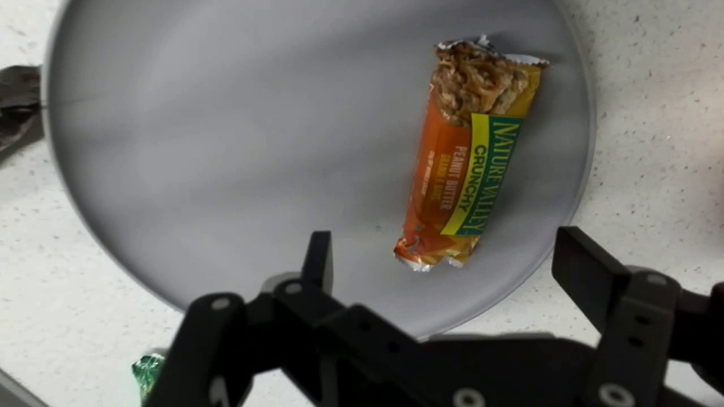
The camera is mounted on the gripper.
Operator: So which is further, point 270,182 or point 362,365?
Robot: point 270,182
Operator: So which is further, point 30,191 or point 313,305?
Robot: point 30,191
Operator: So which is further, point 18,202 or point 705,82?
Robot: point 18,202
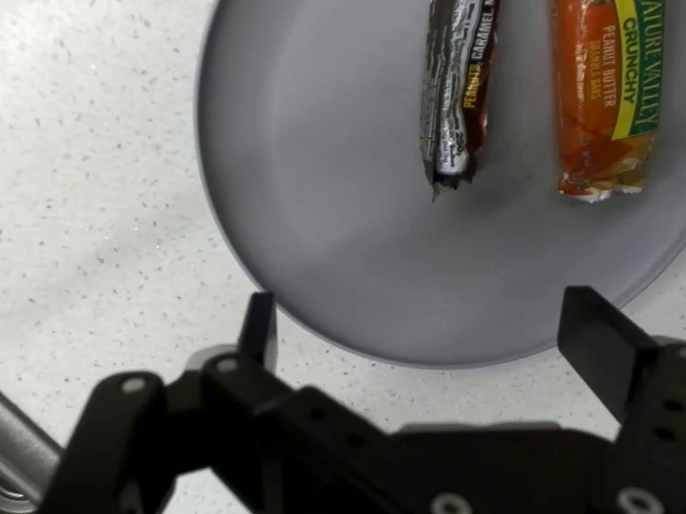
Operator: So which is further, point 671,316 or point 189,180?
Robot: point 671,316
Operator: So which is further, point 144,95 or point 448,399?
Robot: point 448,399
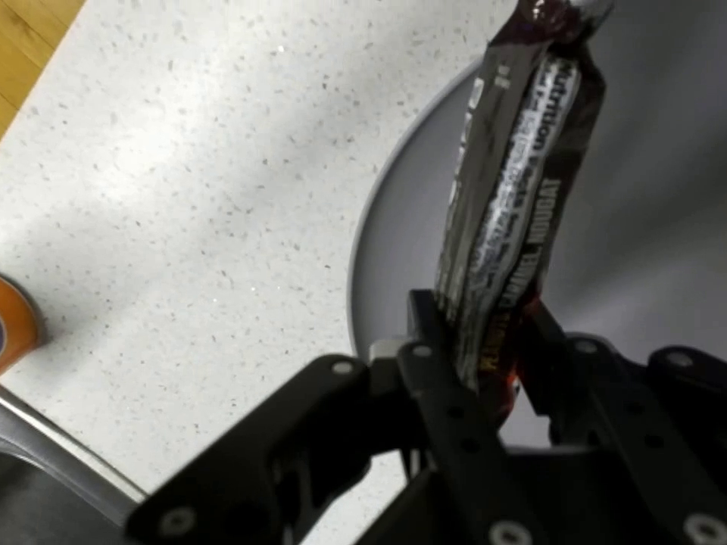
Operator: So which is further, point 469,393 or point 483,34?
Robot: point 483,34
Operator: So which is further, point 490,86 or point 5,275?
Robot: point 5,275
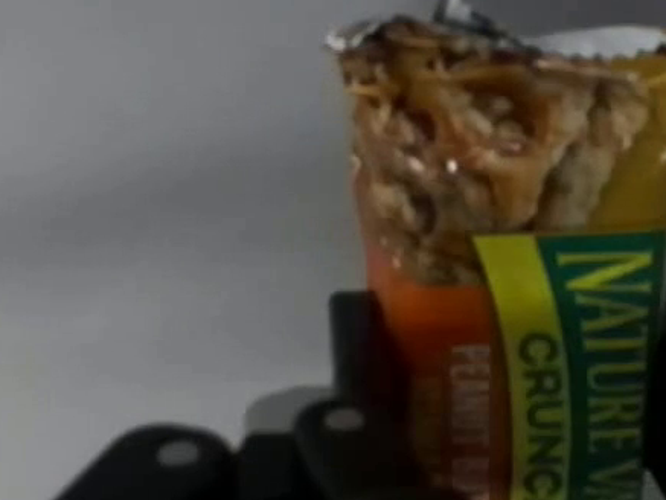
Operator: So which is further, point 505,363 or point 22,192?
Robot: point 22,192
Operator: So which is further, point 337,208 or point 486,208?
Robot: point 337,208
